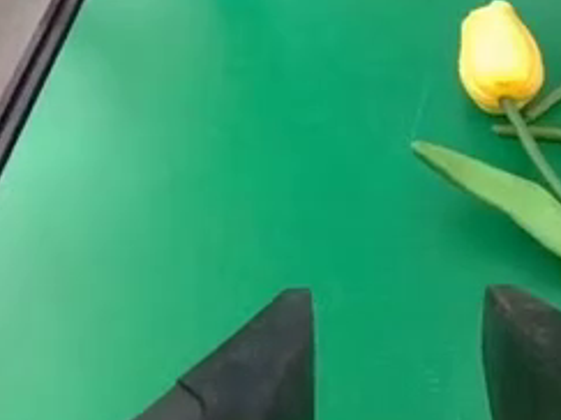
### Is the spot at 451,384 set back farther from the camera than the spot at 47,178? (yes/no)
No.

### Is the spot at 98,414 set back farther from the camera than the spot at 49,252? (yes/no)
No.

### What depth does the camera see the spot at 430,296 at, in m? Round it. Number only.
0.27

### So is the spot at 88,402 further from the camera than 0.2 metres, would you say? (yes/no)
Yes.

